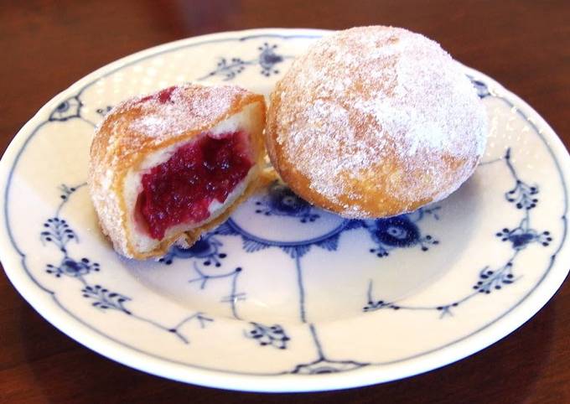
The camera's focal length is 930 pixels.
How wide should I open the fingers to get around the doughnut seen at (375, 123)? (Unit: mm)
Answer: 73 millimeters
Actual length of the raspberry jam filling, please. (Unit: mm)
Answer: 46 millimeters
